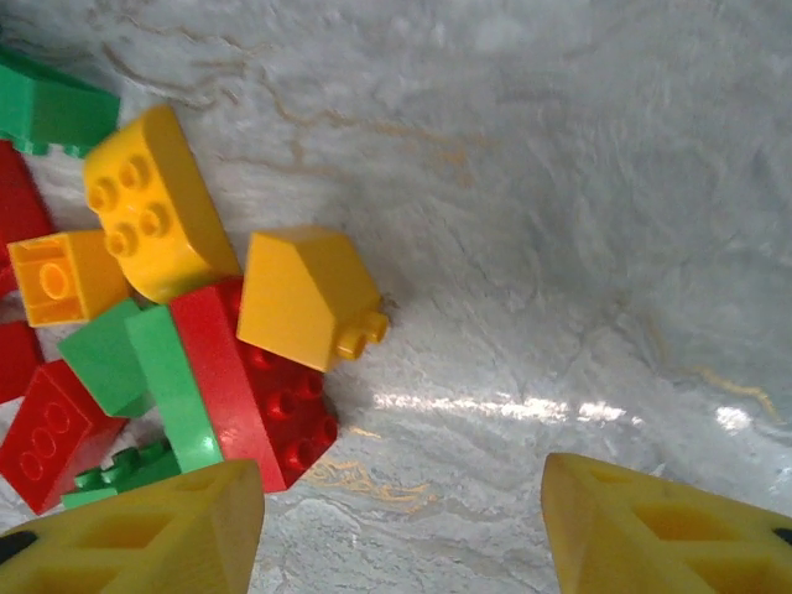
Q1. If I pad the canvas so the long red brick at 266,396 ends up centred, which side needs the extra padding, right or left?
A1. left

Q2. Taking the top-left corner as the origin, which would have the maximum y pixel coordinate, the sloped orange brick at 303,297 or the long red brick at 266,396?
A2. the long red brick

